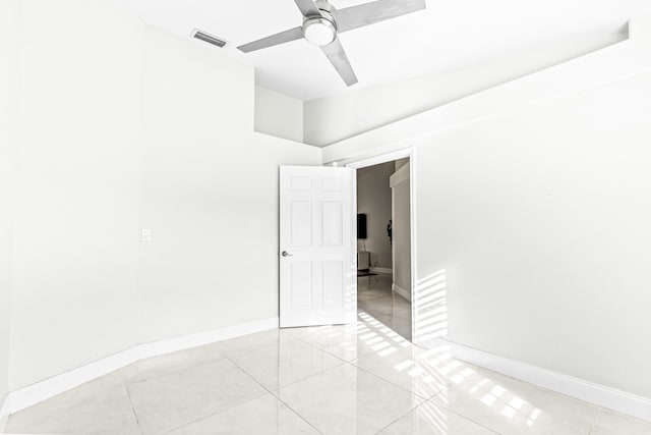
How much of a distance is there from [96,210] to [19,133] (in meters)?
0.70

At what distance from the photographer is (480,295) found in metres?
2.70

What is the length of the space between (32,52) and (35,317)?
1.89m

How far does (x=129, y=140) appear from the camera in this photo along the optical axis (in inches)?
109

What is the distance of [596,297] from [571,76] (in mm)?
1596

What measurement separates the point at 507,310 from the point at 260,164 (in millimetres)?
2958

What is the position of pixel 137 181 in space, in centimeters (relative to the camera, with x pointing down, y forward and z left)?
(-33, 283, 175)

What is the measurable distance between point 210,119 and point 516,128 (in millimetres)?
2972

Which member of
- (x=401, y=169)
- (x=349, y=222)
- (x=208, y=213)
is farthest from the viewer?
(x=401, y=169)

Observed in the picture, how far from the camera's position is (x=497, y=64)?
109 inches

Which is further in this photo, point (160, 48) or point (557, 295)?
point (160, 48)

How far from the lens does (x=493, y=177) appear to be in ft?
8.68

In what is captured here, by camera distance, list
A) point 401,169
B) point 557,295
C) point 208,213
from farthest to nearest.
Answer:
1. point 401,169
2. point 208,213
3. point 557,295

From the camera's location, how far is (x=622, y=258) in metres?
2.03

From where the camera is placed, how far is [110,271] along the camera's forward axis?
8.57ft

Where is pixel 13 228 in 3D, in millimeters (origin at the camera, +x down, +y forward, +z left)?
(76, 2072, 2124)

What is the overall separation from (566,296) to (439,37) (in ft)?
7.67

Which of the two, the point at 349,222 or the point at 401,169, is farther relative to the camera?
the point at 401,169

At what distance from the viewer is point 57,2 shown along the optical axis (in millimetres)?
2305

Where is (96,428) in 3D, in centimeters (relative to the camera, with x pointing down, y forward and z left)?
(127, 184, 138)

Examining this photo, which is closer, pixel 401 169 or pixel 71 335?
pixel 71 335

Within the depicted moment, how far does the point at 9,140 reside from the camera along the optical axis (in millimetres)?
1957

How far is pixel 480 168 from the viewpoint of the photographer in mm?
2732
